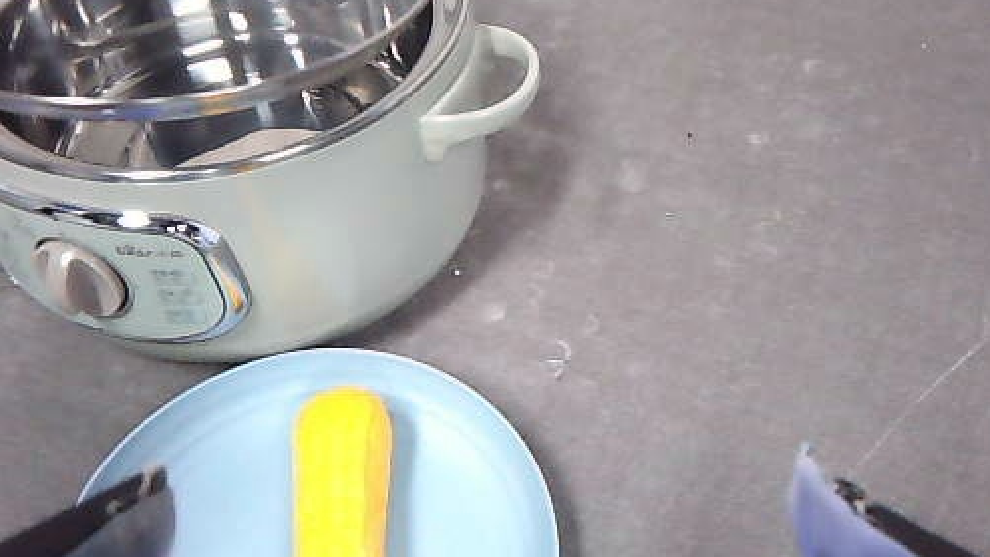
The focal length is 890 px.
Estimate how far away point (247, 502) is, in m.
0.387
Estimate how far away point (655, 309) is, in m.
0.457
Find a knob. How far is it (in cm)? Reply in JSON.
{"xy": [80, 281], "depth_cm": 35.7}
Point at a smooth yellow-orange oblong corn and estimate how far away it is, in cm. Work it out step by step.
Position in the image: (344, 426)
Edges: (295, 550), (384, 551)
Apparent size = √((384 - 295)² + (551 - 550)²) = 89 px
True size ≈ 3.4 cm
Distance = focal length × true size / apparent size = 890 × 3.4 / 89 = 34.0 cm
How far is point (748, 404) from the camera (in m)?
0.420
